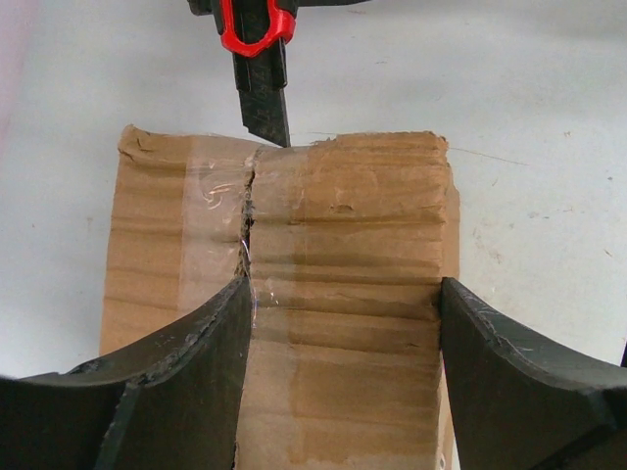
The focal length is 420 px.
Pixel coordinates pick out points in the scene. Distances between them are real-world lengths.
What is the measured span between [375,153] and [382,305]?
0.053 m

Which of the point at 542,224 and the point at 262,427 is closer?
the point at 262,427

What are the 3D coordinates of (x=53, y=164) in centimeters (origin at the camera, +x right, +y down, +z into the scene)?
(-30.8, -8.3, 53.2)

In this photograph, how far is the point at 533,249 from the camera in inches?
11.95

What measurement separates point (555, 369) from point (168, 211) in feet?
0.464

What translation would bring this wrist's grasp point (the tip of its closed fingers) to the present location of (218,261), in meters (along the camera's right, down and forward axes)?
(-0.047, -0.008, 0.008)

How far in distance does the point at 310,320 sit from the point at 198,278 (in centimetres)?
4.6

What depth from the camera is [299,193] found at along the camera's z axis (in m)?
0.149

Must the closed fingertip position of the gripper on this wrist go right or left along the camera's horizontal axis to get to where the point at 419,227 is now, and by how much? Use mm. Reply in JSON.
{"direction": "right", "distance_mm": 22}

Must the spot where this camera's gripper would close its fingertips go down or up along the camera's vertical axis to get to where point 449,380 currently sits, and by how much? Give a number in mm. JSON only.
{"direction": "down", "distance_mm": 27}

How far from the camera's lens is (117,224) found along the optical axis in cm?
17.3

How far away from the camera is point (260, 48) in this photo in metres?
0.153

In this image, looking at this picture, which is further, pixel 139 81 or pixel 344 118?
pixel 139 81

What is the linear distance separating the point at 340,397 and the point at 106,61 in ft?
1.679

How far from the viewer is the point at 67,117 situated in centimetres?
52.8

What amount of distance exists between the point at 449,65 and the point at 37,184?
1.621 feet

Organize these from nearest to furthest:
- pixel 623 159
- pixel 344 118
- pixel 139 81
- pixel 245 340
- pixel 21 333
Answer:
1. pixel 245 340
2. pixel 623 159
3. pixel 344 118
4. pixel 139 81
5. pixel 21 333

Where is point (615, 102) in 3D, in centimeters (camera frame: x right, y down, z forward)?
(22.2, -9.8, 28.7)

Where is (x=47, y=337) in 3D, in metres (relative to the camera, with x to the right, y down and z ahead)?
(-0.304, 0.118, 0.514)

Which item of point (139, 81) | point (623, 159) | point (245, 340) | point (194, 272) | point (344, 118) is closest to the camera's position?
point (245, 340)

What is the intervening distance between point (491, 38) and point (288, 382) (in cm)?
31.8

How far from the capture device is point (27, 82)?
561mm

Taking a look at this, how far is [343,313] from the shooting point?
0.140 m

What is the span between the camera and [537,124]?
30.8 cm

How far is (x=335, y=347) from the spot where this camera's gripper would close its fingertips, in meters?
0.022

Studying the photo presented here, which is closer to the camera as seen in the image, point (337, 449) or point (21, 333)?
point (337, 449)

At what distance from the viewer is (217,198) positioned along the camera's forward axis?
159 mm
